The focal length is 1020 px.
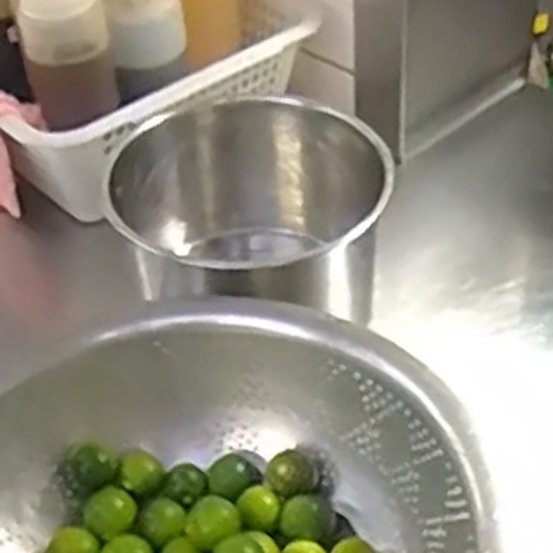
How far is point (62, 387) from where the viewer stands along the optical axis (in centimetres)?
54.6

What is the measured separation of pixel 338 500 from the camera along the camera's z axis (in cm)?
55.7

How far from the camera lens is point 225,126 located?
658mm

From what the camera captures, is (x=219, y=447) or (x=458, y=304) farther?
(x=458, y=304)

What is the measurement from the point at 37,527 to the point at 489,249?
1.211 feet

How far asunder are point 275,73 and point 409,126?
0.11 metres

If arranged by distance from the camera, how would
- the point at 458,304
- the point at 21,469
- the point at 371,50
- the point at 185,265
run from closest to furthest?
the point at 21,469 < the point at 185,265 < the point at 458,304 < the point at 371,50

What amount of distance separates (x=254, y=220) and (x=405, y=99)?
0.519ft

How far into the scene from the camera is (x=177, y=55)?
74.5cm

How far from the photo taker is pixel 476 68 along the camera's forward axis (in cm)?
82.7

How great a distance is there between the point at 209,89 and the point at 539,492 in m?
0.37

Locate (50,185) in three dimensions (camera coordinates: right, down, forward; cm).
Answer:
(-16.5, -6.7, 75.4)

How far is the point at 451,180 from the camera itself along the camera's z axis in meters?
0.80

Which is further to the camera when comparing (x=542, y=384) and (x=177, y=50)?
(x=177, y=50)

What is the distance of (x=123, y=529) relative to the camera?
53.3 cm

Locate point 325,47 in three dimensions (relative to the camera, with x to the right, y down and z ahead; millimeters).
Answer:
(39, -181, 815)

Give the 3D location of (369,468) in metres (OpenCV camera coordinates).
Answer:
(0.050, 0.102, 0.542)

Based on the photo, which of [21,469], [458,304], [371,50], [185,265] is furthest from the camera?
[371,50]

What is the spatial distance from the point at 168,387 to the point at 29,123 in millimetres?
243

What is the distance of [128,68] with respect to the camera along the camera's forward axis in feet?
2.37

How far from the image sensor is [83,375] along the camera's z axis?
55.0 cm

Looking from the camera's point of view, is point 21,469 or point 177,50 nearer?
point 21,469
